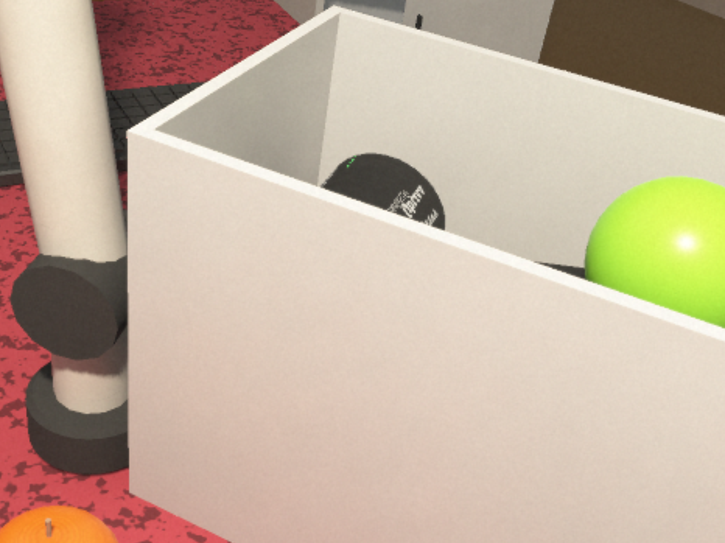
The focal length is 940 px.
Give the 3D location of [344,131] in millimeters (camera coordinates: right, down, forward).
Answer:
(-11, -84, 571)

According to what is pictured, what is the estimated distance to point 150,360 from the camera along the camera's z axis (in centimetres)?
44.9

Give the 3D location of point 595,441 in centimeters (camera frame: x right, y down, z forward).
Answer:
(8.9, 6.5, 36.5)

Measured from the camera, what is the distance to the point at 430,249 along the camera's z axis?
35.4 centimetres

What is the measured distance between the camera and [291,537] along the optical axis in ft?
1.542

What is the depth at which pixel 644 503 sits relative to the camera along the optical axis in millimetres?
369

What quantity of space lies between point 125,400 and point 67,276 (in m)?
0.102

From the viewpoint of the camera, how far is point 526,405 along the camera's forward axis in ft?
1.214

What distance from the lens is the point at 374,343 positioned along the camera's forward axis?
1.268 feet

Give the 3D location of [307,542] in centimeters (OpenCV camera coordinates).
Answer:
(-2.8, 13.5, 46.7)

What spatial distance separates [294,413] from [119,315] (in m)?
0.102

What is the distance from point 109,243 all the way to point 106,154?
4.5 centimetres

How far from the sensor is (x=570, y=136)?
51.6 centimetres

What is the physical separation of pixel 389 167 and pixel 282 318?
144mm

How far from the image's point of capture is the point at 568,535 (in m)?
0.394

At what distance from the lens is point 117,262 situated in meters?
0.463
